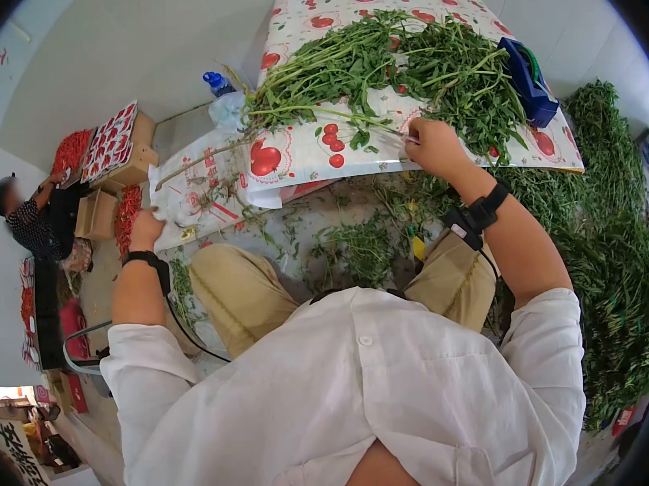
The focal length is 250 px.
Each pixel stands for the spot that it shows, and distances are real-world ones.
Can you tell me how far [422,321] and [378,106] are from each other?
37.7cm

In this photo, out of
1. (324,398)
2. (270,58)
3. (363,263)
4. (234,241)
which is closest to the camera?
(324,398)

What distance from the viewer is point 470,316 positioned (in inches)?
14.88

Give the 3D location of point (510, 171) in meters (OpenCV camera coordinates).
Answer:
(0.696, -0.262, 0.705)

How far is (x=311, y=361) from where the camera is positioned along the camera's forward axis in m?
0.211

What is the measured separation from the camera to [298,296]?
2.705 feet

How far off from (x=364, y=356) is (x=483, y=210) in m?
0.228

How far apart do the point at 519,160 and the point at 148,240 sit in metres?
0.716

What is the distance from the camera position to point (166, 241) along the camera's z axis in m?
0.974

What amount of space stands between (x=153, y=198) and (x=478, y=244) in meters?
1.333

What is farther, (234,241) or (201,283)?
(234,241)

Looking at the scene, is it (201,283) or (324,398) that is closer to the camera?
(324,398)

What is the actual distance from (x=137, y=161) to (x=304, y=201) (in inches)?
36.16

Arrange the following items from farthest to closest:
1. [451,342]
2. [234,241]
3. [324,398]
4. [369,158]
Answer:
1. [234,241]
2. [369,158]
3. [451,342]
4. [324,398]

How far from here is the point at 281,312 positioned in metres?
0.467

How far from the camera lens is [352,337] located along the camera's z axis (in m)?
0.234

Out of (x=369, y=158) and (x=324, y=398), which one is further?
(x=369, y=158)

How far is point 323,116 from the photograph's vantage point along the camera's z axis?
0.422 metres

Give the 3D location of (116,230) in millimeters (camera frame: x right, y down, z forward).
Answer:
(-1239, -77, 1098)

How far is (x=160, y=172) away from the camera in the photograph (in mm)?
1066

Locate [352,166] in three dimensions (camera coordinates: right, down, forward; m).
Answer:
(0.047, -0.127, 0.398)

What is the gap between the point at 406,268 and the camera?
83.6 centimetres

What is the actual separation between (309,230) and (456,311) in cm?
63.0
